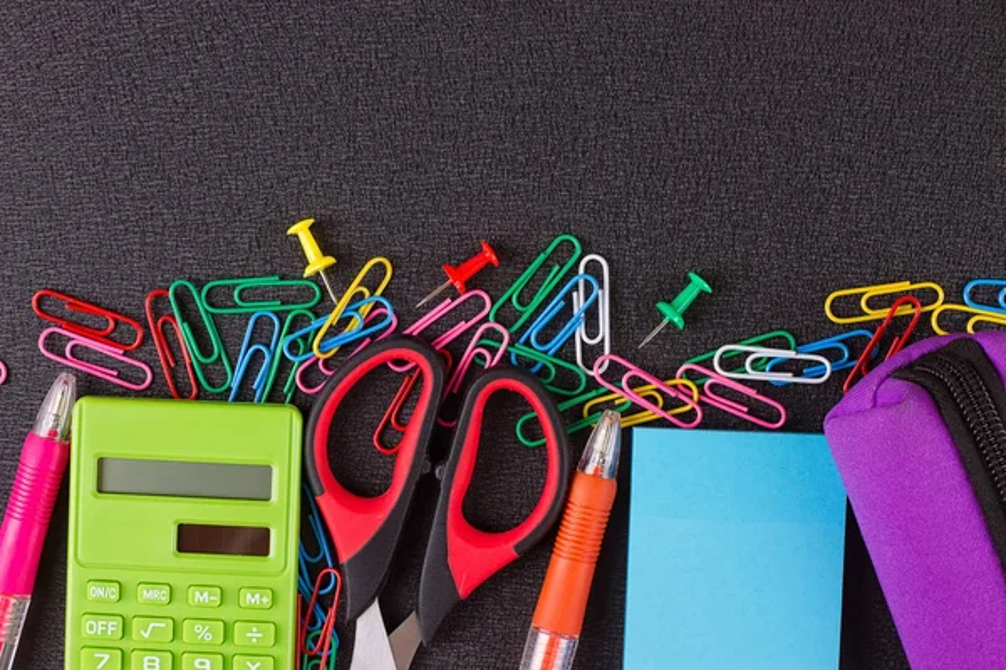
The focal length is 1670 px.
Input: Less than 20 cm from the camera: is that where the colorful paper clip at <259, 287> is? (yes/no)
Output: No
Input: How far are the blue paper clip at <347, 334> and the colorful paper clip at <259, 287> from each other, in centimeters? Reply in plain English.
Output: The colorful paper clip at <259, 287> lies at a distance from the blue paper clip at <347, 334> of about 2.4 cm.
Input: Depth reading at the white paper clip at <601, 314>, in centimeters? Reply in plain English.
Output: The white paper clip at <601, 314> sits 39.9 cm from the camera.
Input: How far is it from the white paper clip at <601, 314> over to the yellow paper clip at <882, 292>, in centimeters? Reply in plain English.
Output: The segment joining the white paper clip at <601, 314> and the yellow paper clip at <882, 292> has a length of 6.8 cm.
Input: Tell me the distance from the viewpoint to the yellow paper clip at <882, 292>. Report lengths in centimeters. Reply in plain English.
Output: The yellow paper clip at <882, 292> appears at a camera distance of 40.0 cm.
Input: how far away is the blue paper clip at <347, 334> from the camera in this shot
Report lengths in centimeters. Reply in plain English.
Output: From the lens, the blue paper clip at <347, 334> is about 39.6 cm away.
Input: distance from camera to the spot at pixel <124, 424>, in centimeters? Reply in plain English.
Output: The range from the camera to the spot at pixel <124, 424> is 38.5 cm.
